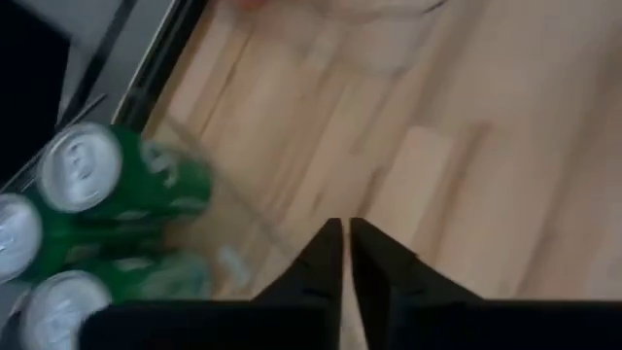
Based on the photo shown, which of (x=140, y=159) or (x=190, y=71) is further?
(x=190, y=71)

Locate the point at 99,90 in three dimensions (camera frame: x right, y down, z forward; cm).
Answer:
(-23.5, -9.6, 34.2)

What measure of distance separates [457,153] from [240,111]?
0.691ft

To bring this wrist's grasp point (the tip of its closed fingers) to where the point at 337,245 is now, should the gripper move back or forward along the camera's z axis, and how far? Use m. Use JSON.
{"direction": "back", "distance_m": 0.029}

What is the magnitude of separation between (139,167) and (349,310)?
7.98 inches

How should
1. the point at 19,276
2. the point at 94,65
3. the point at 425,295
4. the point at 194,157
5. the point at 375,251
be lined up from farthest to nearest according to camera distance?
the point at 94,65 → the point at 194,157 → the point at 19,276 → the point at 375,251 → the point at 425,295

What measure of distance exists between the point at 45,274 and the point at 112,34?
0.928 feet

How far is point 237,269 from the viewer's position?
0.294 metres

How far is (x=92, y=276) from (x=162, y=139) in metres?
0.178

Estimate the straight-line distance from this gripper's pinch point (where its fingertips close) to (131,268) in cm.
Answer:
16.3

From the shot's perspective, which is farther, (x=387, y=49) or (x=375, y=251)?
(x=387, y=49)

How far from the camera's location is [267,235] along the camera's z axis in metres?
0.295

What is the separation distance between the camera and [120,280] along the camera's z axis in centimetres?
18.7

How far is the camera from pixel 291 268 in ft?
0.223

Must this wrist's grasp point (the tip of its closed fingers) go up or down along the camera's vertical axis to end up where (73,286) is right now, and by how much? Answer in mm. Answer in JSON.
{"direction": "down", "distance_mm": 42}

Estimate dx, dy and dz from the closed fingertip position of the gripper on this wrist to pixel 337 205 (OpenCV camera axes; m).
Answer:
(0.012, 0.006, 0.180)

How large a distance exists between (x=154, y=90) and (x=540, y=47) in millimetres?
379

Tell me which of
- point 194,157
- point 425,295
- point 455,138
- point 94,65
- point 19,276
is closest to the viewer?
point 425,295

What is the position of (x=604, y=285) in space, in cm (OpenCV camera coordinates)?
(23.4, 8.6, 25.0)

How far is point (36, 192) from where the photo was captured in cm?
19.1

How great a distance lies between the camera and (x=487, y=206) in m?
0.271

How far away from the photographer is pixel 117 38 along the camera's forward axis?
350 mm

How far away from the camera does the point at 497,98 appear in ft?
0.929

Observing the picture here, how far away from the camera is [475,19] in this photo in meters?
0.297

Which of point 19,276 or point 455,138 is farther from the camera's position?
point 455,138

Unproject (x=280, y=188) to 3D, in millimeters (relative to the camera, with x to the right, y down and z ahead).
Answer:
(-31, 9, 300)

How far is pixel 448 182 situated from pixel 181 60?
0.976 ft
